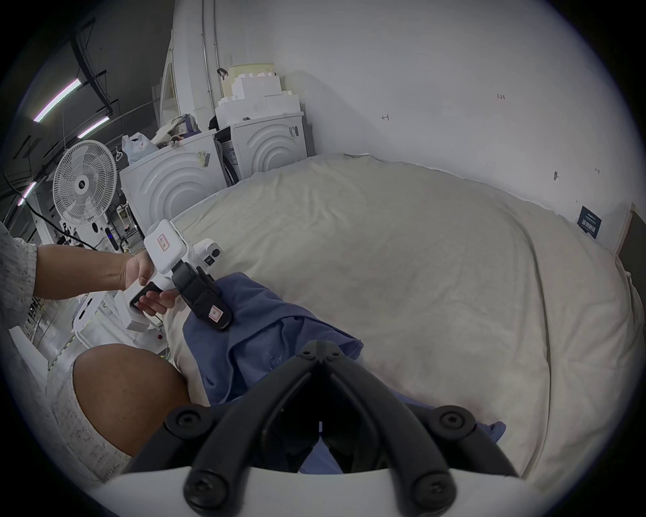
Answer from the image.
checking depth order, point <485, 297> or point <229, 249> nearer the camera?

point <485, 297>

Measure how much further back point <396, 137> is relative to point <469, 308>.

68.3 centimeters

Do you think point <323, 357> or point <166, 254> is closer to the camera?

point <323, 357>

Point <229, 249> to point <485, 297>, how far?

51.5 centimeters

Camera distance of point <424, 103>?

67.2 centimeters

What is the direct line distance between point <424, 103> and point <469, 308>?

102.3 centimeters

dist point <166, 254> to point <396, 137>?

116.4 centimeters

